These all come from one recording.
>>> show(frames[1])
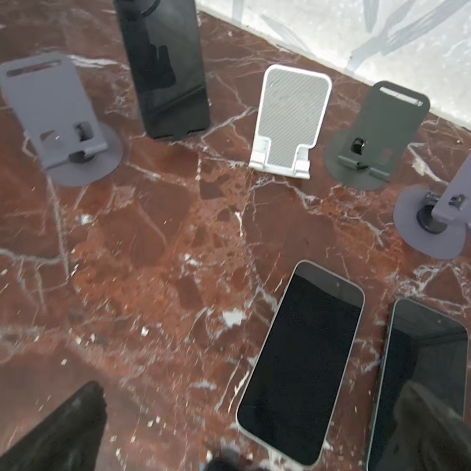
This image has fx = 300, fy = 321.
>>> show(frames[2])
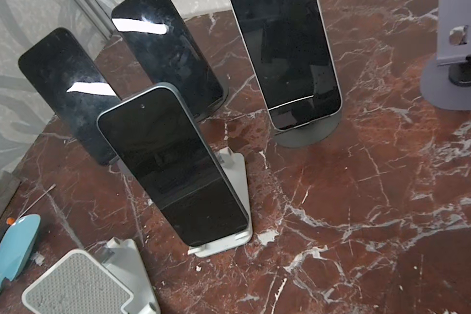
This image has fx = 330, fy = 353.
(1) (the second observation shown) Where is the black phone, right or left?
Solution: Left
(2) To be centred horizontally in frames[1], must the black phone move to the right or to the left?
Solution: Left
